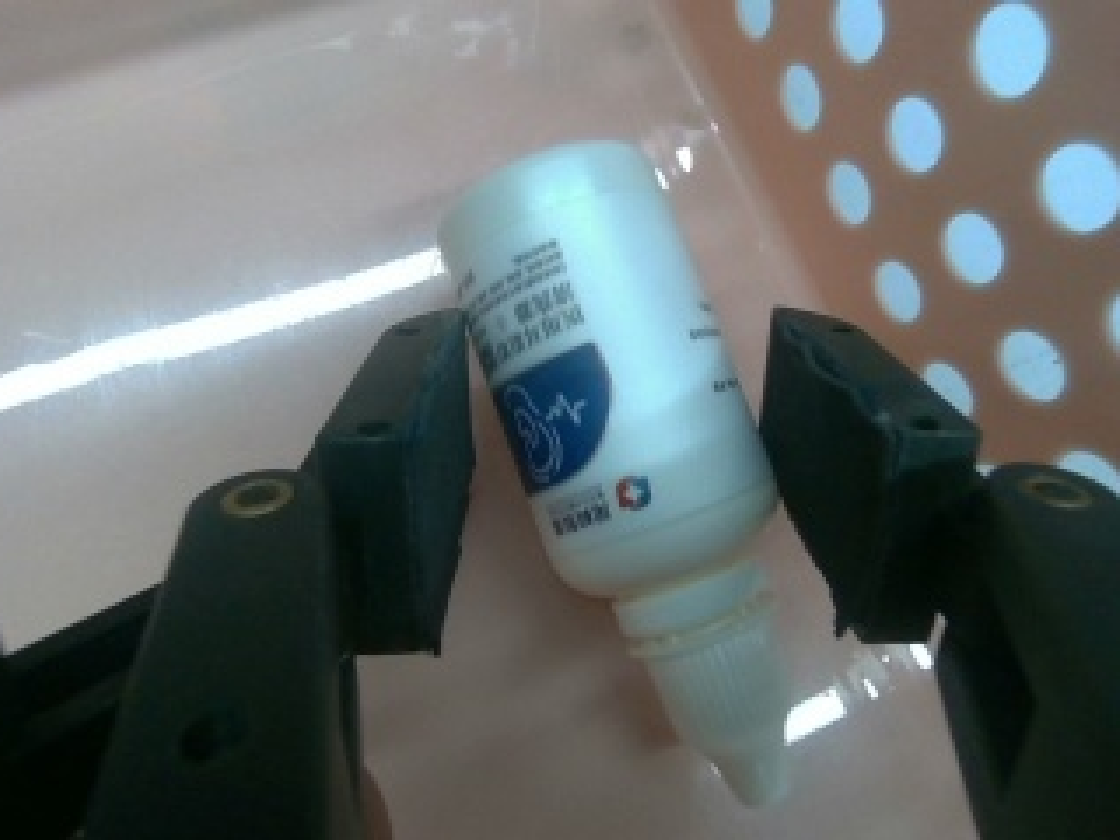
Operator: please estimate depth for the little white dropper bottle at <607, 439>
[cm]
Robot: Close to 8.6 cm.
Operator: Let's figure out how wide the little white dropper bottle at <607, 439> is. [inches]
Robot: Looks like 1.1 in.
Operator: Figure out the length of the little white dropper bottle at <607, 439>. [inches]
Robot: That's around 3.2 in.
